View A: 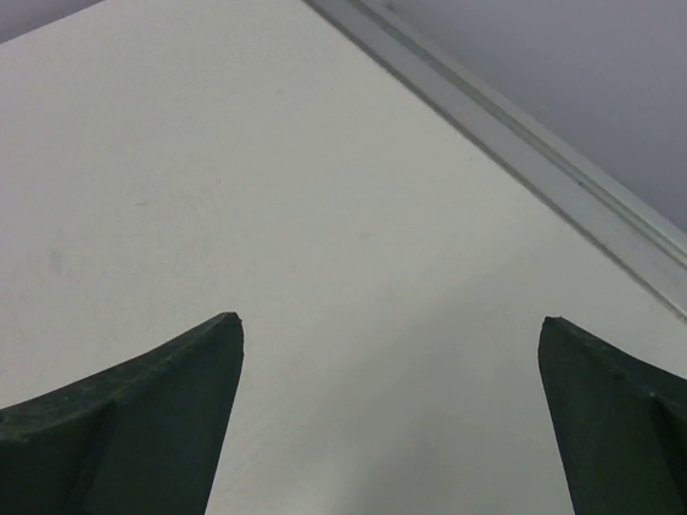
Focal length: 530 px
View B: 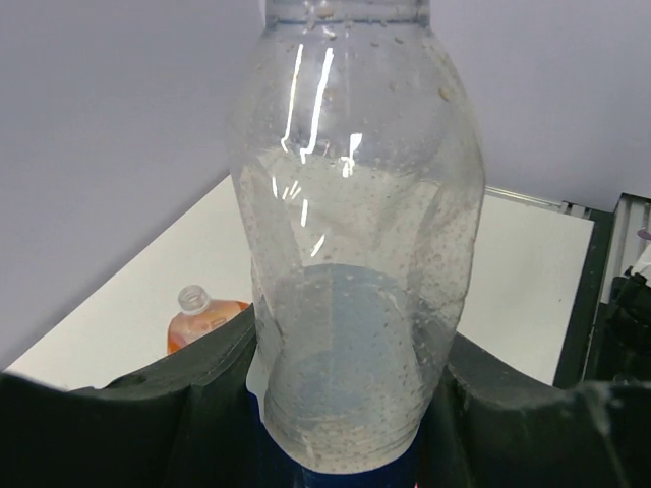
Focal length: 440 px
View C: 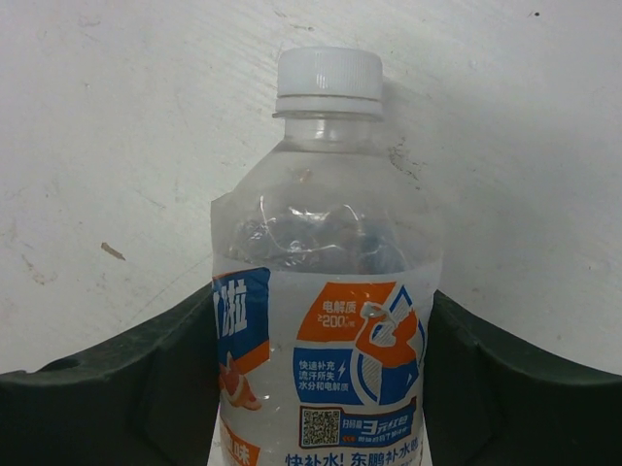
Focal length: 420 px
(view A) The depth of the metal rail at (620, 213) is 284 millimetres.
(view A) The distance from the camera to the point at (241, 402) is 247 millimetres.
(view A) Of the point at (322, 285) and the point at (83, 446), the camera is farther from the point at (322, 285).
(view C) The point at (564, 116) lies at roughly 139 millimetres from the camera.
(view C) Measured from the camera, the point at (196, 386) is 106 millimetres away.
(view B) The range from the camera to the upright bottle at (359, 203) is 68 millimetres.
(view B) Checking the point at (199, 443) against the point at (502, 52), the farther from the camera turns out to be the point at (502, 52).
